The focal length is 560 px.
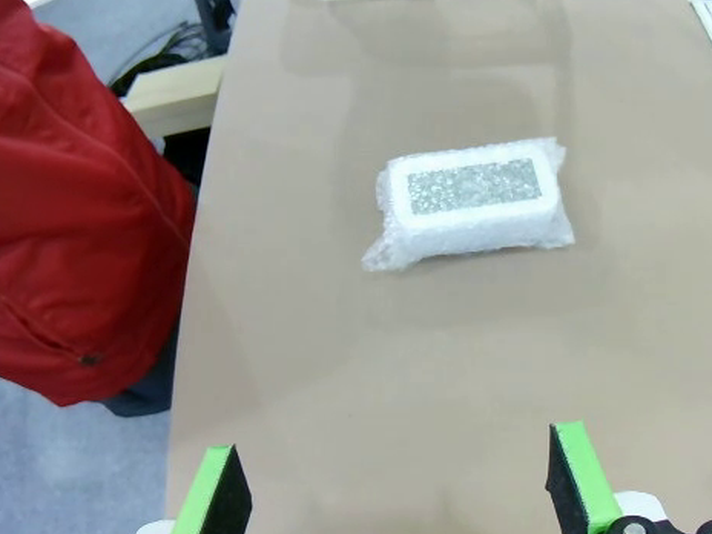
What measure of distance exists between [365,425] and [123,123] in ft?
1.46

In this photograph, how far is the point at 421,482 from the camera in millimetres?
411

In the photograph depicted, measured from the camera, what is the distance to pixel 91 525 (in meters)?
1.36

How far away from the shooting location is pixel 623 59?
554 mm

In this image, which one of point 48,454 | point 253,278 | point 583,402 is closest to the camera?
point 583,402

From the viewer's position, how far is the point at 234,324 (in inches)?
19.45

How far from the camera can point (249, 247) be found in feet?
1.72

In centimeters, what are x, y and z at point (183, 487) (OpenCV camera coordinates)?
(-15.0, 18.6, 43.7)

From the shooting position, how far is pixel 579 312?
0.45 meters

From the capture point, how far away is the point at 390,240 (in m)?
0.45

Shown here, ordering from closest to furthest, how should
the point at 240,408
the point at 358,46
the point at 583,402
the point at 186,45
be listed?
1. the point at 583,402
2. the point at 240,408
3. the point at 358,46
4. the point at 186,45

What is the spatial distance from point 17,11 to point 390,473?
56.1 centimetres

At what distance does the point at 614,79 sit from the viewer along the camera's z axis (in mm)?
543

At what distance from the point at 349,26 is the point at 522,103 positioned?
0.23 m

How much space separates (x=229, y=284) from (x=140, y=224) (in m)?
0.17

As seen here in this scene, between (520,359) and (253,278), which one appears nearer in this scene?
(520,359)

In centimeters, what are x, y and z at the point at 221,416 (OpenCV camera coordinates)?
(-11.7, 12.8, 46.0)

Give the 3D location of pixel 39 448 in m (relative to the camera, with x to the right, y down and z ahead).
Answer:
(-1.000, 0.552, 1.483)

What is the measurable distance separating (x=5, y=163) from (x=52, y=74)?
129 mm

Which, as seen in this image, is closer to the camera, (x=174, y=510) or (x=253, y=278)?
(x=174, y=510)

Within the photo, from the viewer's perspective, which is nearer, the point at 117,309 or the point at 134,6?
the point at 117,309

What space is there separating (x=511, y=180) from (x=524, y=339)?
134 mm

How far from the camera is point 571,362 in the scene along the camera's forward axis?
16.94 inches
